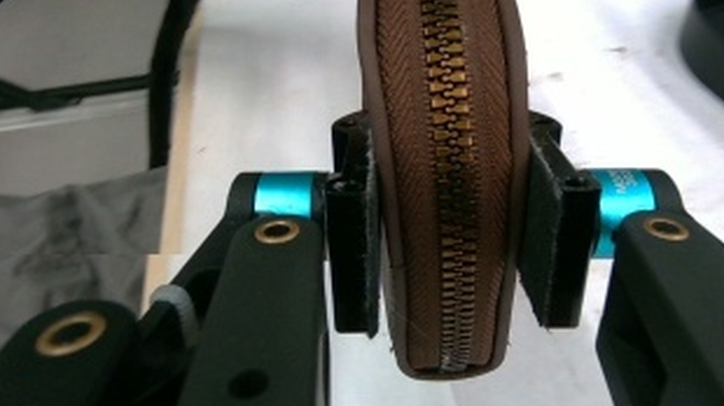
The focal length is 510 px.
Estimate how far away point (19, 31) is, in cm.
181.3
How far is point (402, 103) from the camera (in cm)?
9.3
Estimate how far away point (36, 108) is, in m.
1.51
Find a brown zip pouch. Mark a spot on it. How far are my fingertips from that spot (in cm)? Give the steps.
Where the fingertips would meet: at (441, 208), depth: about 11.2 cm
Brown zip pouch: at (440, 45), depth: about 9.2 cm
Ahead = object depth - fingertip depth = 9.2 - 11.2 = -2.0 cm
Right of the fingertips: about -0.2 cm
Down from the fingertips: about -3.1 cm
Distance = sqrt(ahead^2 + right^2 + down^2) = sqrt((-2.0)^2 + (-0.2)^2 + (-3.1)^2) = 3.7 cm
